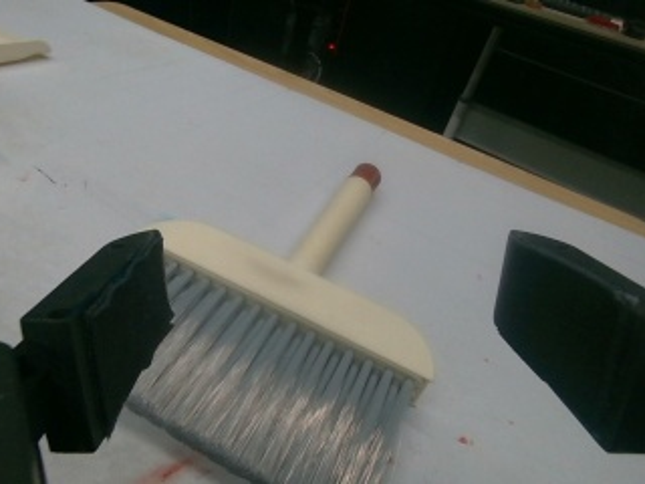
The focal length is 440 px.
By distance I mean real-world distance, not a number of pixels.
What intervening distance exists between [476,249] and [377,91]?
1731 millimetres

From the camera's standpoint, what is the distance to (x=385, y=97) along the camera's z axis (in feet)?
6.237

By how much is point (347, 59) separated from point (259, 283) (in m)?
1.964

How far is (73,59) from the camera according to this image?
0.418 meters

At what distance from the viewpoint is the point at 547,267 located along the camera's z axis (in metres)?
0.085

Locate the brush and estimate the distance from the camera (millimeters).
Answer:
(295, 333), 204 millimeters

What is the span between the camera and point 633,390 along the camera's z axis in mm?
70

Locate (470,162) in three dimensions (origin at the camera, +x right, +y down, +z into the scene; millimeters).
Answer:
(159, -86, 482)

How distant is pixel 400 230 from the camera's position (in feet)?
1.045

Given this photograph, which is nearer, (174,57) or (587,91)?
(174,57)

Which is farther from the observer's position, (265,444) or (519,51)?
(519,51)

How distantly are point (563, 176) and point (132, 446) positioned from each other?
1.726 metres

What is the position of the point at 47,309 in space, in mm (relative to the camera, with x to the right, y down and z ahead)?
(-41, 10, 63)

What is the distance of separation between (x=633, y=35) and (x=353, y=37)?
111.6 centimetres

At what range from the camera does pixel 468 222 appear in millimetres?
351

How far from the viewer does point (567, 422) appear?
22.3 centimetres

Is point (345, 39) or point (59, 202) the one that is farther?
point (345, 39)

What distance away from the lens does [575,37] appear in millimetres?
994
